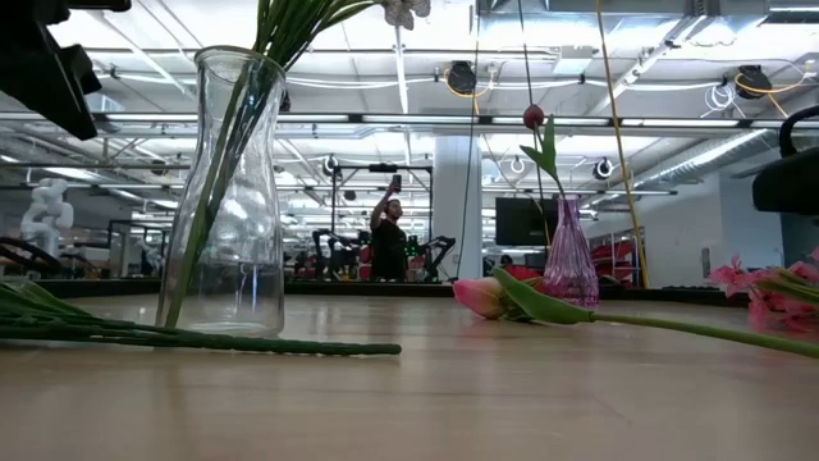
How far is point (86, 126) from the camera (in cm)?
28.8
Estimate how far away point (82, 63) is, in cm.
31.2
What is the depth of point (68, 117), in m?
0.286
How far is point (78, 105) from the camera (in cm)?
29.0
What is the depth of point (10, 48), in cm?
24.5
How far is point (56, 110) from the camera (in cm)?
25.5
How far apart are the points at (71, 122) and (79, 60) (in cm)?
5.7
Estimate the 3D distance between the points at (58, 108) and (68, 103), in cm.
0.6
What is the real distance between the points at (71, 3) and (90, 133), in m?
0.106
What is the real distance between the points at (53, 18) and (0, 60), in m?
0.088
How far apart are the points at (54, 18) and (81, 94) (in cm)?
6.3
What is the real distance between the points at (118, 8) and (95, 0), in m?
0.014
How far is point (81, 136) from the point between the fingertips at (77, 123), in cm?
1.5
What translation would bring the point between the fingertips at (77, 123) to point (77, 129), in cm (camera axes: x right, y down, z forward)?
-0.9, 0.1, 1.2
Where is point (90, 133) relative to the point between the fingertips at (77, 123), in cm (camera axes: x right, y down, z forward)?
-0.3, 0.3, 1.5
